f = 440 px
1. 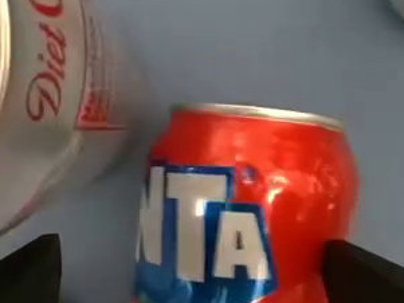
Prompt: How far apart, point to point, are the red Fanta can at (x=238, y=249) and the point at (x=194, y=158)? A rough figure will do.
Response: roughly 1 inch

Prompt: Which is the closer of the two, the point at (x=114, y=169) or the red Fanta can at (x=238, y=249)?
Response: the red Fanta can at (x=238, y=249)

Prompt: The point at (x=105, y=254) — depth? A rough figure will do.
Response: roughly 6 inches

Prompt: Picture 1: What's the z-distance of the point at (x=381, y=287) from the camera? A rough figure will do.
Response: roughly 3 inches

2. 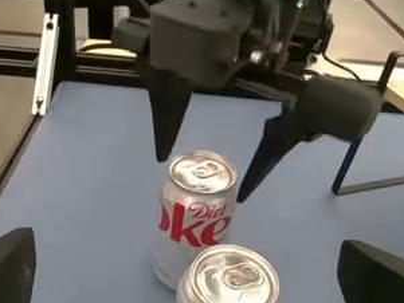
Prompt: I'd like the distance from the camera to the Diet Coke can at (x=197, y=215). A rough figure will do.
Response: roughly 13 inches

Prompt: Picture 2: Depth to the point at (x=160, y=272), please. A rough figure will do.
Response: roughly 16 inches

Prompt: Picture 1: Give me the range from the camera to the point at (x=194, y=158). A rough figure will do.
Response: roughly 4 inches

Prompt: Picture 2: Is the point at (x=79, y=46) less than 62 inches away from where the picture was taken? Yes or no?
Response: yes

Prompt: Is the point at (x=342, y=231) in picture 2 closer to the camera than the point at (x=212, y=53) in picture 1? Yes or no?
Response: no

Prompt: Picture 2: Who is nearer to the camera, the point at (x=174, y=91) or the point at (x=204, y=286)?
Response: the point at (x=204, y=286)

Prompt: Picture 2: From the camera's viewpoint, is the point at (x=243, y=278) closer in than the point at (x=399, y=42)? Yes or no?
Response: yes

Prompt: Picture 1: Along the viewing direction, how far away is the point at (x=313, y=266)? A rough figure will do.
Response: roughly 4 inches

